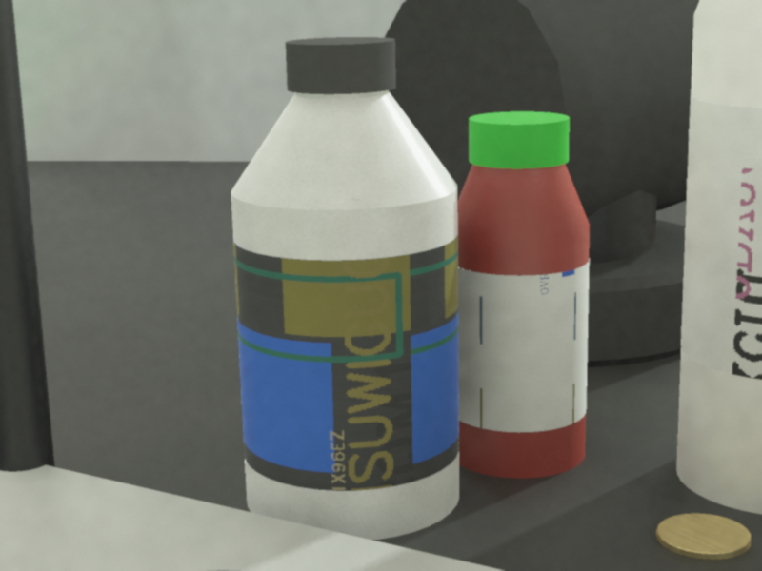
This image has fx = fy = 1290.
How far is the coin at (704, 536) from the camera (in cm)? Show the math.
Physical size ≈ 2.5 cm
Opposite edges: (657, 536), (751, 536)
Size in pixels = 751 − 657 = 94 px
Depth = focal length × physical size / size in pixels = 1290 × 2.5 / 94 = 34.3 cm
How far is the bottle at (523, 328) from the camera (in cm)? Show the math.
Physical size ≈ 11.1 cm
Opposite edges: (523, 112), (523, 477)
Size in pixels = 477 − 112 = 365 px
Depth = focal length × physical size / size in pixels = 1290 × 11.1 / 365 = 39.2 cm
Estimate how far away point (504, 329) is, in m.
0.385
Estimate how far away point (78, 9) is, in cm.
100.4
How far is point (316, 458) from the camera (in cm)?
35.1
